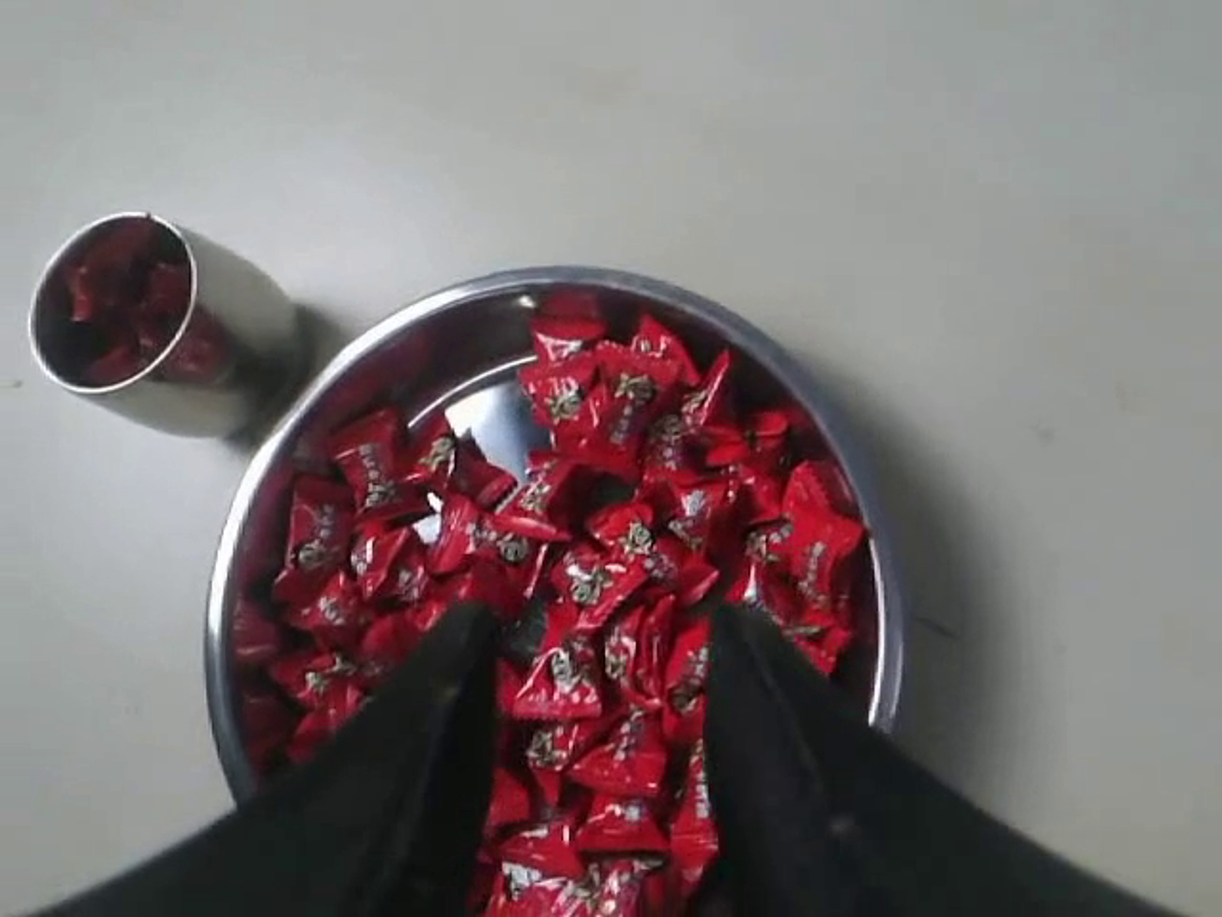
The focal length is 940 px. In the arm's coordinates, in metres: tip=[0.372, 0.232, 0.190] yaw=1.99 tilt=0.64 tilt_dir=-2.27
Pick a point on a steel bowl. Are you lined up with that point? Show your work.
Steel bowl: at (447, 354)
Spot straight below the gripper: (782, 642)
Error right in the picture ≈ -0.120 m
Error up in the picture ≈ 0.103 m
Picture right, in the arm's axes = (cos(yaw), sin(yaw)) = (cos(1.99), sin(1.99)) = (-0.407, 0.913)
Picture up, in the arm's axes = (-sin(yaw), cos(yaw)) = (-0.913, -0.407)
Move = error right · picture right + error up · picture up = -0.120 · (-0.407, 0.913) + 0.103 · (-0.913, -0.407) = (-0.045, -0.151) m
New position = tip + move = (0.372, 0.232) + (-0.045, -0.151) = (0.327, 0.081) m
Length of the move = √((-0.045)² + (-0.151)²) = 0.158 m
Lined up (within 0.02 m)? 0.158 ≥ 0.02, so no
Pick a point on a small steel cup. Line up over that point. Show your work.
Small steel cup: at (235, 354)
Spot straight below the gripper: (782, 642)
Error right in the picture ≈ -0.186 m
Error up in the picture ≈ 0.097 m
Picture right, in the arm's axes = (cos(yaw), sin(yaw)) = (cos(1.99), sin(1.99)) = (-0.407, 0.913)
Picture up, in the arm's axes = (-sin(yaw), cos(yaw)) = (-0.913, -0.407)
Move = error right · picture right + error up · picture up = -0.186 · (-0.407, 0.913) + 0.097 · (-0.913, -0.407) = (-0.013, -0.209) m
New position = tip + move = (0.372, 0.232) + (-0.013, -0.209) = (0.359, 0.023) m
Length of the move = √((-0.013)² + (-0.209)²) = 0.209 m
Lined up already (within 0.02 m)? 0.209 ≥ 0.02, so no
